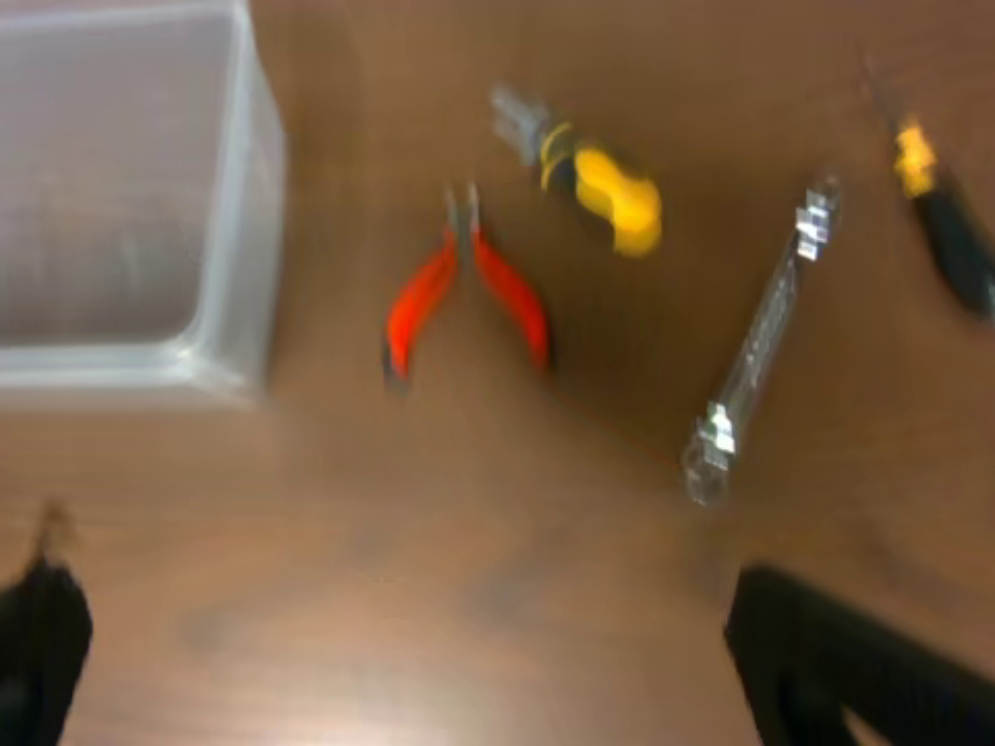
Q1. If the slim screwdriver at <946, 218> should be pushed away from the pliers at <428, 289>, do the fingers go on its right or left side in the camera image?
A1. left

Q2. If a detector's box for the wrench at <757, 374> landed squarely on the pliers at <428, 289>, is the box displaced to the left or right of where it belongs?
A2. left

Q3. Is the strip of image to the left of the wrench at <757, 374> wider than the strip to its right?
A3. yes

Q4. Which half of the photo would a careless crop have to discard to lose the slim screwdriver at <946, 218>, left or right?
A4. right

